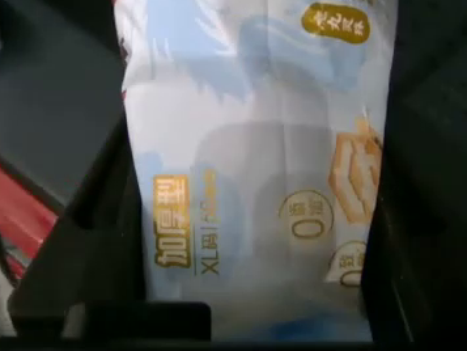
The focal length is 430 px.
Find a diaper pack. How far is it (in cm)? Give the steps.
Position in the image: (250, 143)
Opposite edges: (124, 111), (386, 111)
Span in the image = 386 - 124 = 262 px
True span ≈ 5.2 cm
Distance = focal length * true span / span in the image = 430 * 5.2 / 262 = 8.5 cm
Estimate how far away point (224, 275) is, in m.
0.08
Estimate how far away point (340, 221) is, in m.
0.08
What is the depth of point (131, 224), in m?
0.08
